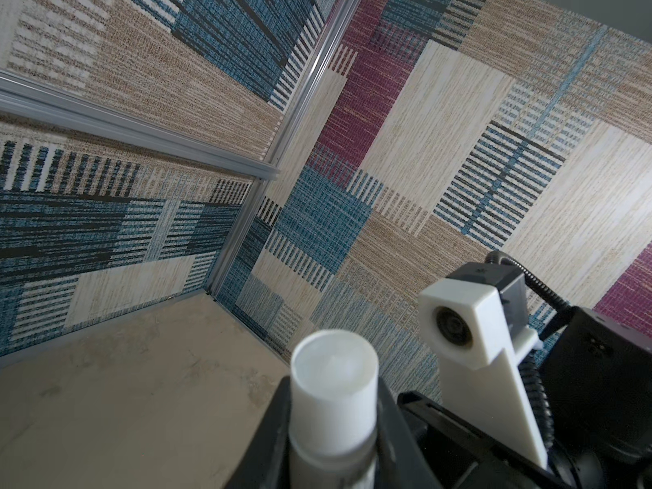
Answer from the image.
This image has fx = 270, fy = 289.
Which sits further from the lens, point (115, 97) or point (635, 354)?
point (115, 97)
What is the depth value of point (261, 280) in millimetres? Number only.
802
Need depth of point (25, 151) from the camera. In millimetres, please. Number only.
339
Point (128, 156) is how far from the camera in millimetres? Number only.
443
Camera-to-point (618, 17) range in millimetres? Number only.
482
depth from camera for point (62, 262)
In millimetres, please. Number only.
451
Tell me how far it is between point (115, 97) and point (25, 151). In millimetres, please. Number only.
119
